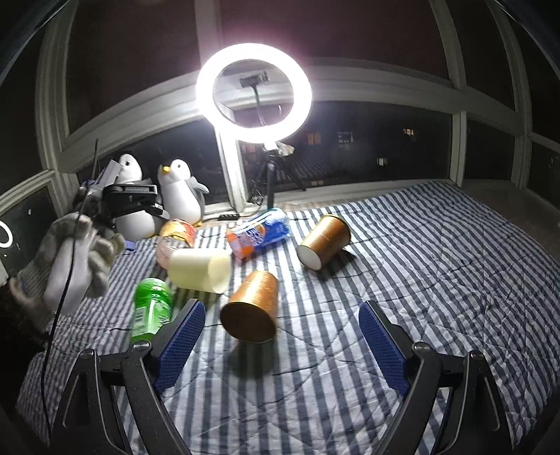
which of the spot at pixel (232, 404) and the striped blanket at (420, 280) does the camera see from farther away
Depth comparison of the spot at pixel (232, 404) and the striped blanket at (420, 280): the farther is the striped blanket at (420, 280).
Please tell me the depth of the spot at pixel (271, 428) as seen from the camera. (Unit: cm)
Measured from the camera, the spot at pixel (271, 428) is 16.2cm away.
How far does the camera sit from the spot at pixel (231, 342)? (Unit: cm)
The spot at pixel (231, 342) appears at a camera distance of 26.7cm.
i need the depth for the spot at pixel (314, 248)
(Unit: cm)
Looking through the camera, the spot at pixel (314, 248) is about 34.3cm away.
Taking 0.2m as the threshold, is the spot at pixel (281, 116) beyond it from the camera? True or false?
true
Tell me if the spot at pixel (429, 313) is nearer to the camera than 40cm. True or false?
true
